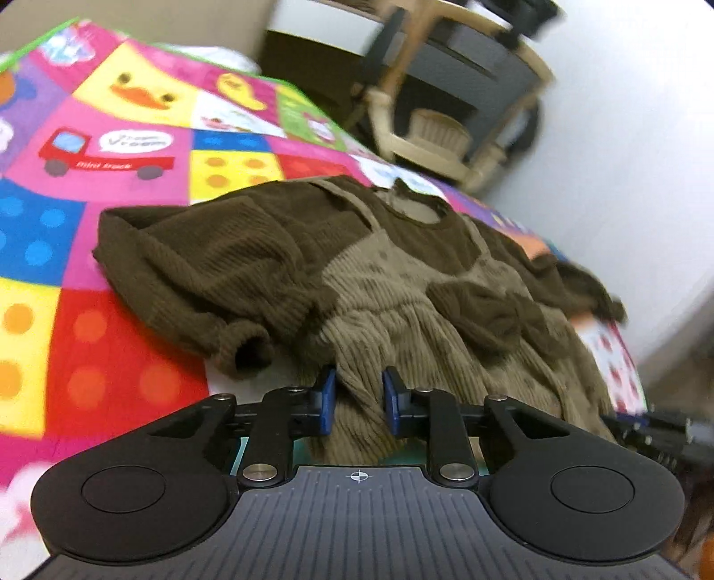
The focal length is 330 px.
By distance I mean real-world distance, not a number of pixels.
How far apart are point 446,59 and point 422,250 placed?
31.11 inches

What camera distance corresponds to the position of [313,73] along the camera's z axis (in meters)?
1.199

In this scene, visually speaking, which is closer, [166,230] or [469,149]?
[166,230]

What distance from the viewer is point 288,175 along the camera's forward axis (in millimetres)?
333

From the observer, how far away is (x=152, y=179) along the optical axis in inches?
9.87

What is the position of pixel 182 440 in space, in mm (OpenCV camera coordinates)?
(-43, 34, 69)

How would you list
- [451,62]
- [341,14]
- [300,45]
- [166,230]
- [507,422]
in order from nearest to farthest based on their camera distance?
[507,422]
[166,230]
[451,62]
[341,14]
[300,45]

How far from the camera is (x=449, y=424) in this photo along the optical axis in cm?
8.2

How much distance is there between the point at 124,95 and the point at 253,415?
49.4 centimetres

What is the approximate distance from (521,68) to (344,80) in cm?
78.7

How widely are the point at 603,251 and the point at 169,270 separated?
36.33 inches

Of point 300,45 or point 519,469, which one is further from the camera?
point 300,45

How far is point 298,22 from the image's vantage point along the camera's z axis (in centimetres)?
87.8

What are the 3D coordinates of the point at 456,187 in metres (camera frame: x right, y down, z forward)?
(0.311, -0.369, 1.037)

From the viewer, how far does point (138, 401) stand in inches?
5.43

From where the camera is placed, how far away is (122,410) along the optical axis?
0.131m

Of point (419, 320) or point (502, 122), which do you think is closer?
point (419, 320)

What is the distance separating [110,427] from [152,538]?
120mm

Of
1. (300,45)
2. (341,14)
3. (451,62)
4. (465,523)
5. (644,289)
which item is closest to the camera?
(465,523)

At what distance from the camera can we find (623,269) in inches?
25.49

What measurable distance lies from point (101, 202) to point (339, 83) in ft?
4.438

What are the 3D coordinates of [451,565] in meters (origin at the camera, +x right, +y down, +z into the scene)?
(0.014, 0.041, 0.039)

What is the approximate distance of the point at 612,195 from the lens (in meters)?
0.682
